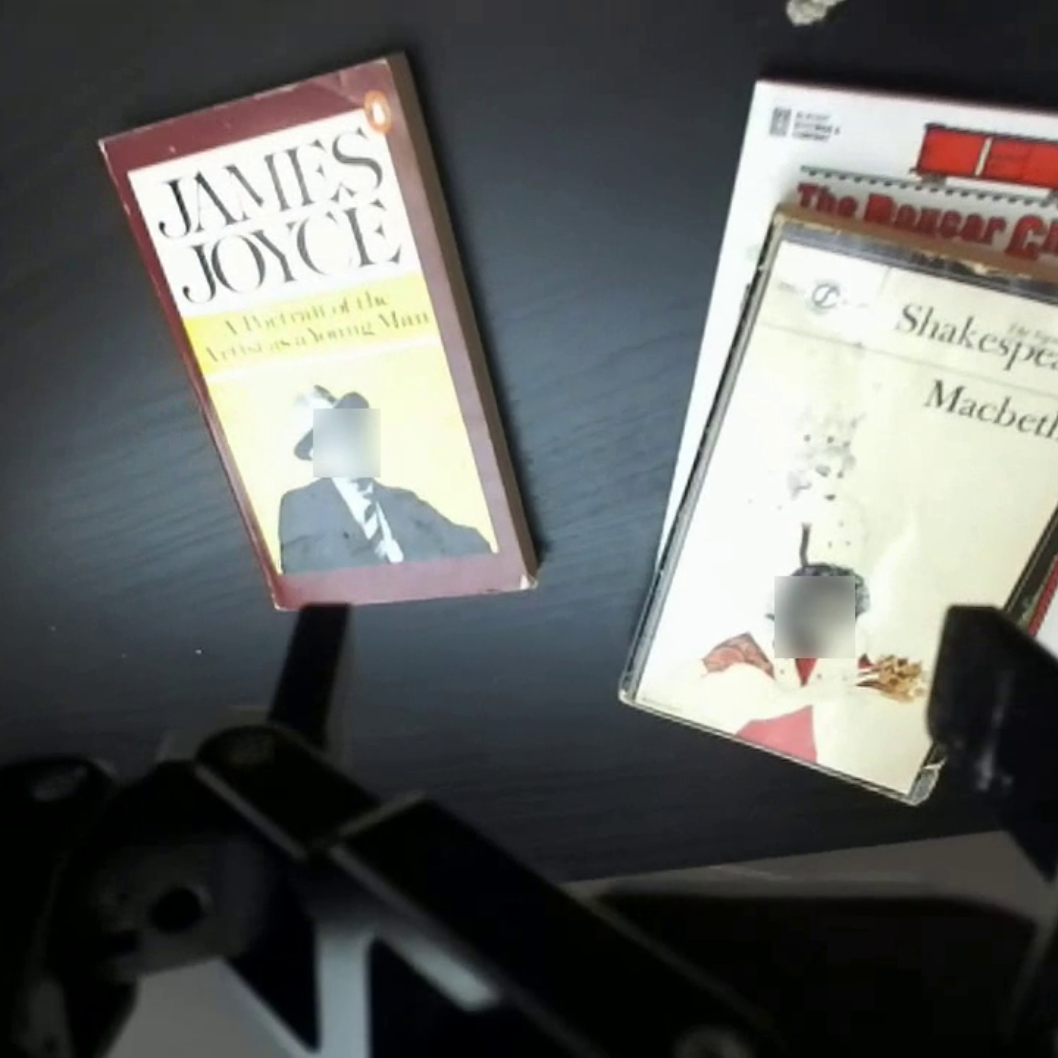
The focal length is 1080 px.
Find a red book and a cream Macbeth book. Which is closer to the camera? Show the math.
Red book: pixel (281, 188), depth ≈ 34.2 cm
Cream Macbeth book: pixel (947, 369), depth ≈ 29.8 cm
Depths: 29.8 < 34.2
Answer: cream Macbeth book
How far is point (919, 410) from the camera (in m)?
0.31
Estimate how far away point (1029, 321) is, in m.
0.28
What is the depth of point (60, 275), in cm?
39.7
